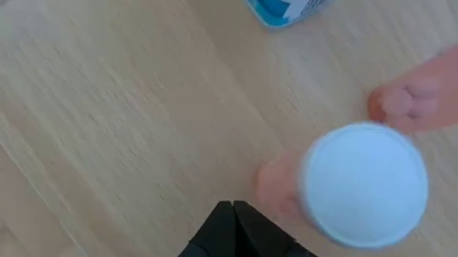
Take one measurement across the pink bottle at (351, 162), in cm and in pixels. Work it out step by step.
Real size: about 2.4 cm
Opposite edges: (324, 233), (367, 122)
Size in the image = sqrt((367 - 324)^2 + (233 - 122)^2) = 119 px
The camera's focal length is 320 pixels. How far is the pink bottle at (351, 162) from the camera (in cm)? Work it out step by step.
Depth = focal length * real size / size in the image = 320 * 2.4 / 119 = 6.5 cm
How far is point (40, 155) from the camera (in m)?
0.123
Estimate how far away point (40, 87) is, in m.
0.124
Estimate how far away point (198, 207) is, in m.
0.123
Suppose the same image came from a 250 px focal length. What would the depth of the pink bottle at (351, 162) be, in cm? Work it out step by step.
Depth = focal length * real size / size in the image = 250 * 2.4 / 119 = 5.0 cm
